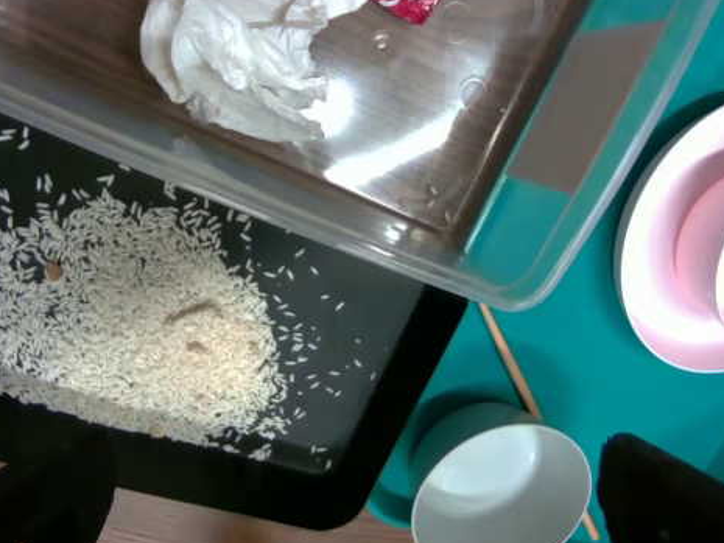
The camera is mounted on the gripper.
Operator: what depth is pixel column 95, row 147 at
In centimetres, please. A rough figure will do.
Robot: approximately 17 centimetres
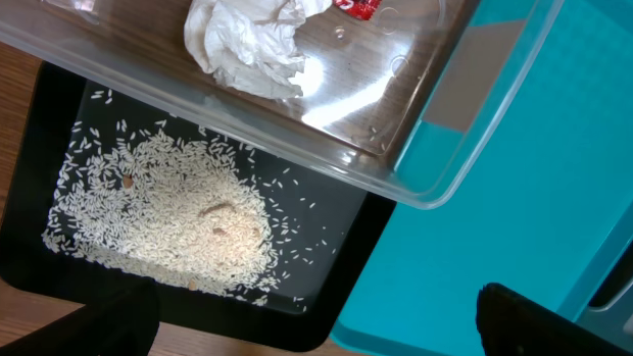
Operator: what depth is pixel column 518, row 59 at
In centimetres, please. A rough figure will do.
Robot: approximately 20 centimetres
